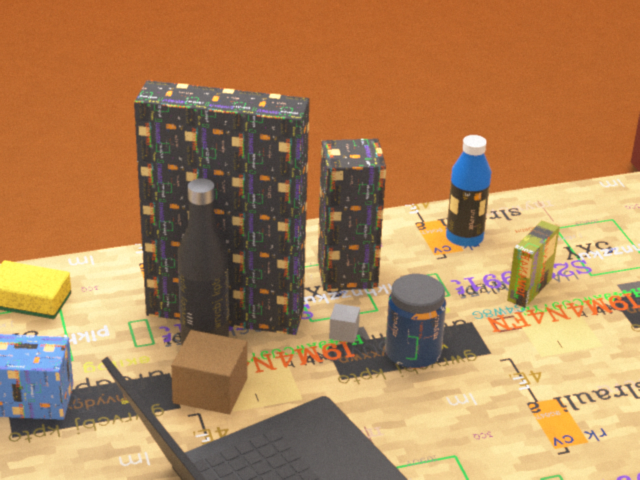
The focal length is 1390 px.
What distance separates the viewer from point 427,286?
5.491 ft

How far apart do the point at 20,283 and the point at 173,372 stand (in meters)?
0.279

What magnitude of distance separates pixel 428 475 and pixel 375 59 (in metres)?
2.696

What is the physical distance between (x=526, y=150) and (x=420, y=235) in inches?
72.63

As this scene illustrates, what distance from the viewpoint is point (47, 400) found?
1.594 metres

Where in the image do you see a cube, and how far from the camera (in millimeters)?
(344, 323), 1727 millimeters

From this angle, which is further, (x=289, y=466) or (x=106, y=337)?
(x=106, y=337)

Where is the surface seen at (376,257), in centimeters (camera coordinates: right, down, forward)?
(7.3, 2.3, 180.5)

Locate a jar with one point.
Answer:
(415, 321)

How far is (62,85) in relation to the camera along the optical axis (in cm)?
394.5

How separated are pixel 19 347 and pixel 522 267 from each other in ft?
2.091

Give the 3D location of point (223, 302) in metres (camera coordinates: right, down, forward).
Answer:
(-0.117, 0.076, 1.680)

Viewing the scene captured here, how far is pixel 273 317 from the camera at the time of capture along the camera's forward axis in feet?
5.707

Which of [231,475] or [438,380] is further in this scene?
[438,380]

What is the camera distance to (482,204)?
1887 mm

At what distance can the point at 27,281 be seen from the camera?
1.769 m

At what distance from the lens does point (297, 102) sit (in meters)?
1.605

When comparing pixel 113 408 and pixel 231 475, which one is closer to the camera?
pixel 231 475

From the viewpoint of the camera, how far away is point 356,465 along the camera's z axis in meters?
1.546
